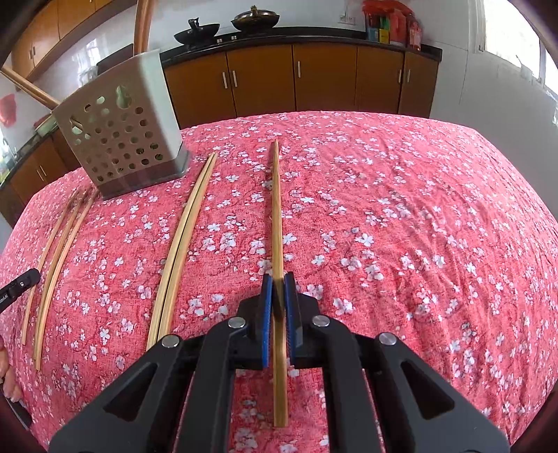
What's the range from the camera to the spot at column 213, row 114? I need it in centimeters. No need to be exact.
Approx. 120 centimeters
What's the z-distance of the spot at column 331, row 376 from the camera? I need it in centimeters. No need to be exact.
Approx. 5 centimeters
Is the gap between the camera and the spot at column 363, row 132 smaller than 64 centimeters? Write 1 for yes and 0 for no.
1
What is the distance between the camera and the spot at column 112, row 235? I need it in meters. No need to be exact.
Approx. 0.17 meters
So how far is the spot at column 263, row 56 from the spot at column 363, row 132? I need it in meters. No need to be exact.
Approx. 1.12 meters
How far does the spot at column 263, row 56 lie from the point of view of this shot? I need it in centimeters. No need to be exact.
Approx. 96 centimeters
